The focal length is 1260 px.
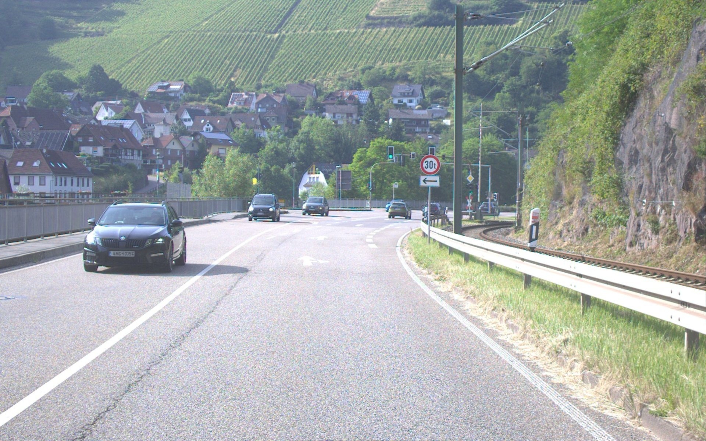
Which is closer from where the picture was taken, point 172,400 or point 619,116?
point 172,400

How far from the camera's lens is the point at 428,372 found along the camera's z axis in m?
11.3

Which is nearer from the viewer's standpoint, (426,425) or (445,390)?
(426,425)

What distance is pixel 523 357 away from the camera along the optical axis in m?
12.3

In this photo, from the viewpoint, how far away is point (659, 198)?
1624 inches

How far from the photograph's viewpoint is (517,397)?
9907mm

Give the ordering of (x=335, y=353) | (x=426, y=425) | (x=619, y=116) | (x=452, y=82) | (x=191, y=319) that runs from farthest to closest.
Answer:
(x=619, y=116) > (x=452, y=82) > (x=191, y=319) > (x=335, y=353) > (x=426, y=425)

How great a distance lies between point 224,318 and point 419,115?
2121 centimetres

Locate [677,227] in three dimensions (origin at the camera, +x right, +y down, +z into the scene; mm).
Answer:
(10253, 360, 39481)

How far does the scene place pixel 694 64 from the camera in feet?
128

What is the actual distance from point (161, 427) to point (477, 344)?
5629mm

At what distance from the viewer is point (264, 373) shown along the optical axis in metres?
11.2

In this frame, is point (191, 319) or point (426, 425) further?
point (191, 319)

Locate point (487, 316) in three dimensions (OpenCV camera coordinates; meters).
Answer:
(1.78, 1.30, 16.40)

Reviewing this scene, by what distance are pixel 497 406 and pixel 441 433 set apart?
1.16 metres

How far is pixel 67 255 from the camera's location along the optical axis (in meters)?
31.9

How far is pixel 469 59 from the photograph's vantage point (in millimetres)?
38641

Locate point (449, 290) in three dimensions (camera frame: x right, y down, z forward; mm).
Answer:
(1680, 1247, 21364)

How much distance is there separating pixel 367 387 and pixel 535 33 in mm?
30338

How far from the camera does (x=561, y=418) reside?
884cm

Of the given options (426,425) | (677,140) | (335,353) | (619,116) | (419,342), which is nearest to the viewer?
(426,425)

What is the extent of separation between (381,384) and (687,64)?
34.4m

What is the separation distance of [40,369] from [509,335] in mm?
5495
